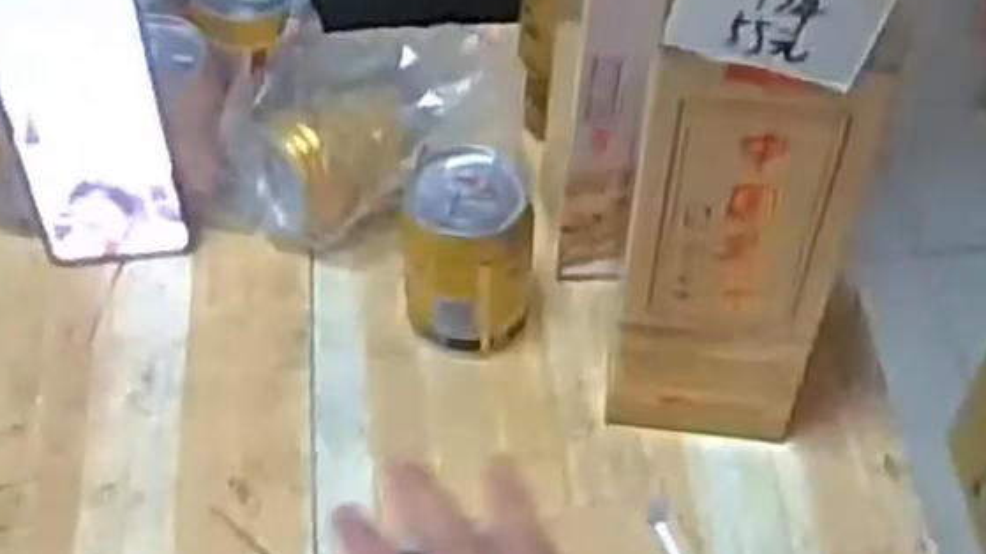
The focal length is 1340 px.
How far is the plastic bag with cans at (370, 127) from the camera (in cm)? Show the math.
Edges: (226, 119), (488, 117)
True span ~ 13.8 cm
Apparent span = sqrt((488 - 226)**2 + (119 - 117)**2) = 262 px
Depth = focal length * true span / apparent span = 1340 * 13.8 / 262 = 70.6 cm
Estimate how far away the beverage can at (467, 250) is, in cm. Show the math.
Edges: (469, 145), (469, 355)
True span ~ 10.6 cm
Apparent span = 355 - 145 = 210 px
Depth = focal length * true span / apparent span = 1340 * 10.6 / 210 = 67.6 cm
